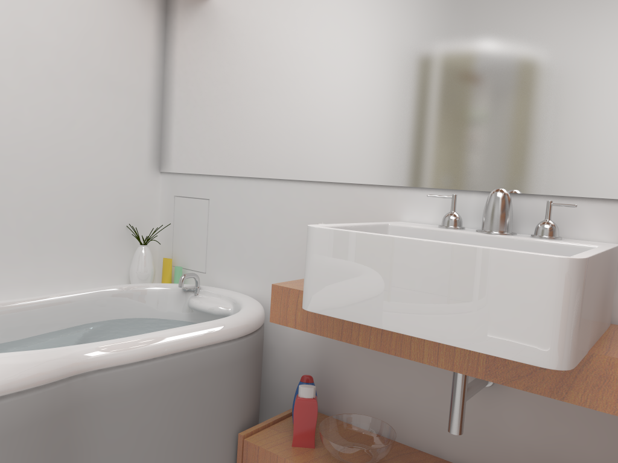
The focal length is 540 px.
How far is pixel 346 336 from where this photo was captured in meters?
1.53

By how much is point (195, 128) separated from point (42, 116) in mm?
614

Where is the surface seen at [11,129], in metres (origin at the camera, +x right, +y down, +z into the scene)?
(-1.11, -0.38, 2.00)

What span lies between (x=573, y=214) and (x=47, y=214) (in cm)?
190

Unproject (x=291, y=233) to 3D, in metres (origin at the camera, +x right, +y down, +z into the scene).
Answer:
(-0.07, 0.01, 2.09)

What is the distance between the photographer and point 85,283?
90.7 inches

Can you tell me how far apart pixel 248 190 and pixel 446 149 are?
869 millimetres

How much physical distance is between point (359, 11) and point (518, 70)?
0.61 m

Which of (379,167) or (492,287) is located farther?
(379,167)

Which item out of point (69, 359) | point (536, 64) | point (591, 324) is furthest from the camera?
point (536, 64)

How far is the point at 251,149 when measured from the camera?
2.19 m

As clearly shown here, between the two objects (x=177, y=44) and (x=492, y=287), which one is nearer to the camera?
(x=492, y=287)

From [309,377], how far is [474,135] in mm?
989

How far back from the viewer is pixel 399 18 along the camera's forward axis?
178 cm

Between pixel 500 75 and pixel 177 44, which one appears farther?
pixel 177 44

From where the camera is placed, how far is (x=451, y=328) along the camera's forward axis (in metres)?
1.14

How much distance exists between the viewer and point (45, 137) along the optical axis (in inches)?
82.7

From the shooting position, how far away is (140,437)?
59.5 inches

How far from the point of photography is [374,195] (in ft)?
6.12

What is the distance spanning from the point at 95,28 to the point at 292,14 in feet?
2.76

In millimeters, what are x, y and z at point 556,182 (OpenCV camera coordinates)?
(695, -138, 1505)

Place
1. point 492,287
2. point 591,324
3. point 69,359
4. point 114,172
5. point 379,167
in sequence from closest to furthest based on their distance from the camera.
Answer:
point 492,287
point 591,324
point 69,359
point 379,167
point 114,172

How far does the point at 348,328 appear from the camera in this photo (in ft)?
4.99
